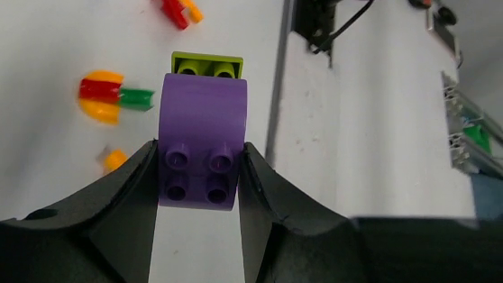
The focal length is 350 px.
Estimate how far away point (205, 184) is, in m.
0.137
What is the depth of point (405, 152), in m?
0.646
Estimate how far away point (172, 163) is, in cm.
13.0
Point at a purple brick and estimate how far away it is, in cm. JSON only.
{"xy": [203, 108], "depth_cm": 12.8}
